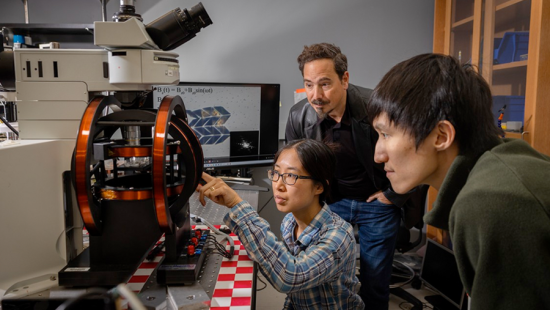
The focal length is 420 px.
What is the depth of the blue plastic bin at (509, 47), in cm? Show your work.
Edge pixels: (496, 49), (528, 49)
Actual span ≈ 17.8 cm
Span in pixels = 528 - 496 = 32 px
Distance from the camera = focal length · actual span / span in pixels = 420 · 17.8 / 32 = 233.6 cm
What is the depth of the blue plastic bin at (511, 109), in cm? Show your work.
Edge pixels: (492, 108), (524, 108)
Actual span ≈ 18.0 cm
Span in pixels = 524 - 492 = 32 px
Distance from the camera = focal length · actual span / span in pixels = 420 · 18.0 / 32 = 236.2 cm
